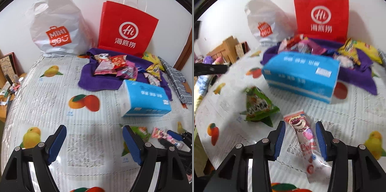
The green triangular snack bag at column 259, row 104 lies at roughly 6.1 in from the camera.
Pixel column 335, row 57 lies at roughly 8.9 in from the camera.
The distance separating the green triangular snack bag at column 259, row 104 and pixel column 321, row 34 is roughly 14.7 in.
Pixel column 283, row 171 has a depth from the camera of 4.2 in.
